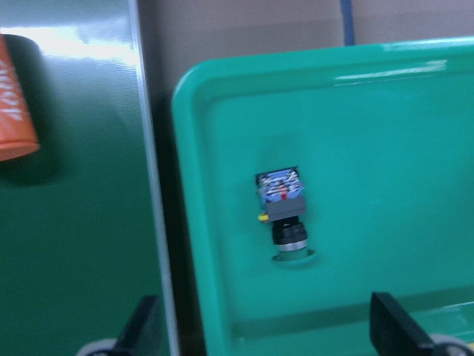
| the orange cylinder offset from gripper (L/R) | 5.6 inches to the left. |
| Cam-frame fingertip up/down to face the orange cylinder | Up. |
| fingertip advance needed to reach the orange cylinder | 1.9 inches. |
